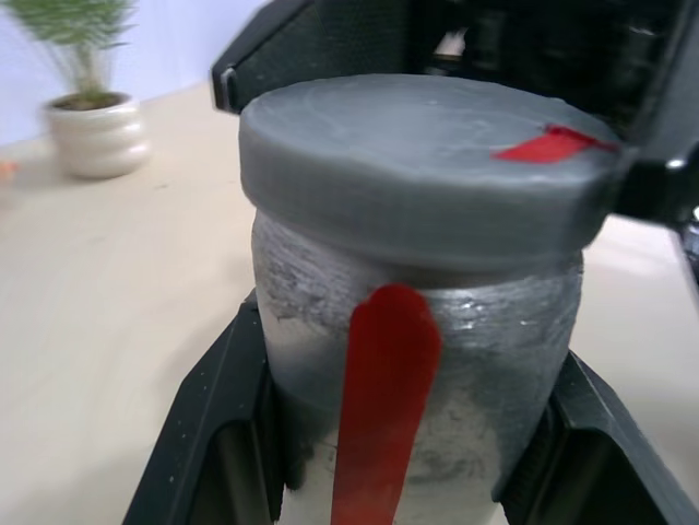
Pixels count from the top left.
Find a silvery-grey jar and give the pixel. column 481, row 349
Estimate the camera's range to the point at column 259, row 466. Tell me briefly. 0.062m or so.
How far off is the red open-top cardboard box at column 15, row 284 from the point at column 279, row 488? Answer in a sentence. This photo doesn't show any red open-top cardboard box.
What's the camera's distance to the point at column 513, row 488? Answer in a sentence. The point at column 513, row 488 sits about 0.066m away.
